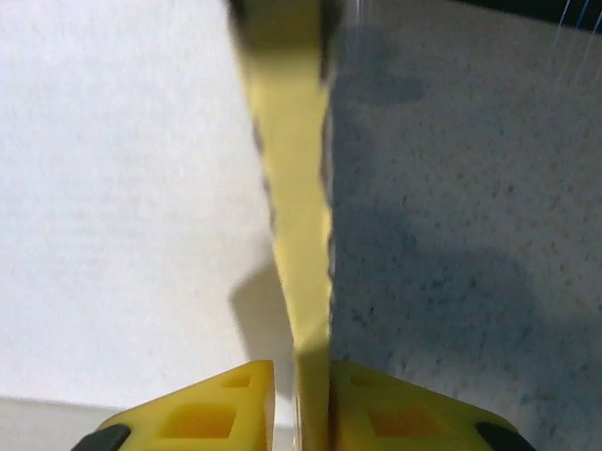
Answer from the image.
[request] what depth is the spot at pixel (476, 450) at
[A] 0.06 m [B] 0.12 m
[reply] [A] 0.06 m
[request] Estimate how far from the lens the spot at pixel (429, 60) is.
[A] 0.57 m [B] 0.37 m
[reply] [B] 0.37 m
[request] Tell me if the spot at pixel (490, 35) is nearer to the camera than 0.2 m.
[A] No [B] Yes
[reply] [A] No
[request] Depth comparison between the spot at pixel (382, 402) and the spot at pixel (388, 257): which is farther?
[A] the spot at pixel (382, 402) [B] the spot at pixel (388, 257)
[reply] [B] the spot at pixel (388, 257)
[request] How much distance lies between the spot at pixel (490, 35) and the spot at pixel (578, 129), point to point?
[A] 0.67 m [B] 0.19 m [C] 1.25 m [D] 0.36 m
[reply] [B] 0.19 m
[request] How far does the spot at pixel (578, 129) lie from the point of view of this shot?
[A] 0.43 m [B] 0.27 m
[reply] [B] 0.27 m
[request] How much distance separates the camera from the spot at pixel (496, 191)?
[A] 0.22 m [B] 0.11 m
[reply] [A] 0.22 m
